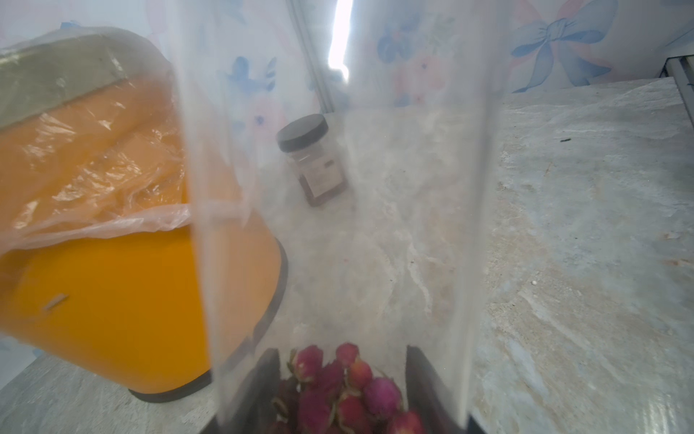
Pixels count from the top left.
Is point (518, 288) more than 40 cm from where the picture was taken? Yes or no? no
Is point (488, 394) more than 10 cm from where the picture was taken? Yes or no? yes
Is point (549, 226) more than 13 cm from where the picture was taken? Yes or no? yes
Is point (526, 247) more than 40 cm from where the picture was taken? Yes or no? no
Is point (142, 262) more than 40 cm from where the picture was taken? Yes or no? no
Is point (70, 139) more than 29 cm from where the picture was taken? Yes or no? no
